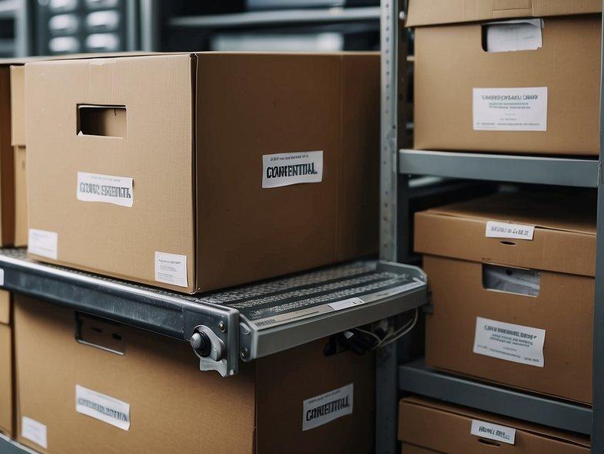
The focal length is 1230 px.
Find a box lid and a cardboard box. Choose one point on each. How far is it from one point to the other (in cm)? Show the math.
Box lid: pixel (497, 452), depth ≈ 177.6 cm
Cardboard box: pixel (204, 164), depth ≈ 164.4 cm
Offset in the image plane ≈ 59.3 cm
Depth offset = 177.6 - 164.4 = 13.2 cm
Distance = √(offset in the image plane² + depth offset²) = √(59.3² + 13.2²) = 60.8 cm
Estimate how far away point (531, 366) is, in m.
1.755
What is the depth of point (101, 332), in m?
1.870
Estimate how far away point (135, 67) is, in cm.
168.8
